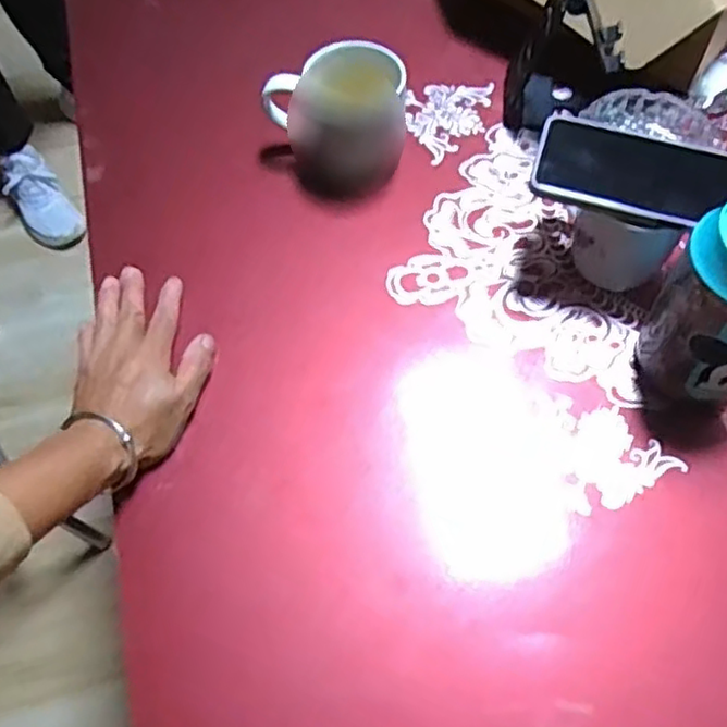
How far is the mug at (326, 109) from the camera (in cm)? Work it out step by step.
Endpoints: (342, 40), (342, 197)
Actual size ~ 12.8 cm
Size in the image = 197 - 40 = 157 px
Focal length ~ 740 px
Depth = focal length * actual size / size in the image = 740 * 12.8 / 157 = 60.3 cm
